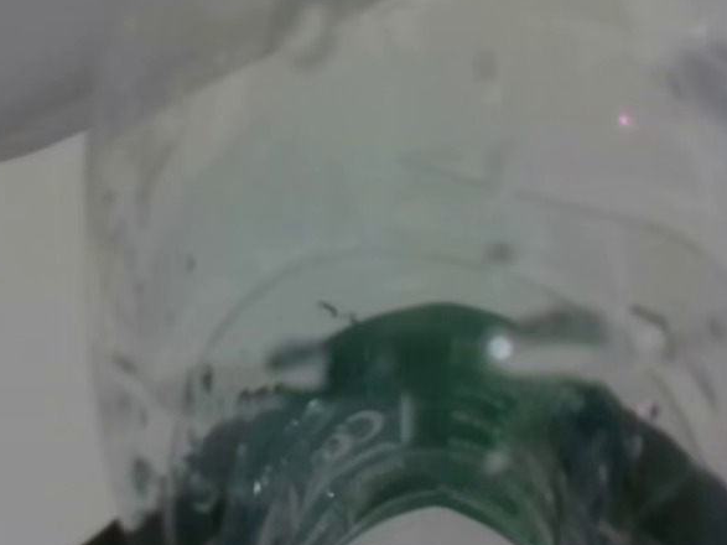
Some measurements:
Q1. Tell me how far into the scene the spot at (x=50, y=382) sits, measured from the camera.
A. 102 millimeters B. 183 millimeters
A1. B

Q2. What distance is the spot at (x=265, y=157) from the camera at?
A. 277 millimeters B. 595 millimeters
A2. A

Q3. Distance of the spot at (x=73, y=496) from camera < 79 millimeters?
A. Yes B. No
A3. B

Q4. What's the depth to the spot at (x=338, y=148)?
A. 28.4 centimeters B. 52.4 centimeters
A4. A

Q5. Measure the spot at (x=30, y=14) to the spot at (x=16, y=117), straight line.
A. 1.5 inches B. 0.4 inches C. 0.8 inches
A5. A

